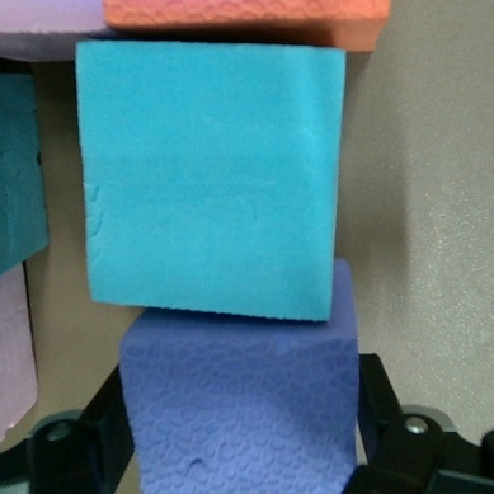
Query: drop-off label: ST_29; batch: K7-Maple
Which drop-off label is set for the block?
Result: It's ST_29.
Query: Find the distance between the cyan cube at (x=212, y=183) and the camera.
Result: 107 mm
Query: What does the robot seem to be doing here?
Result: It seems to be picking up or placing a block with its gripper.
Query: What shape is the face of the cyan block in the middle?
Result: It's roughly square.
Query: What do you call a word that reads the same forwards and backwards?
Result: It's called a palindrome.
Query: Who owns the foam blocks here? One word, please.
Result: Unknown
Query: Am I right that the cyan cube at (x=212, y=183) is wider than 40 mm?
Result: yep
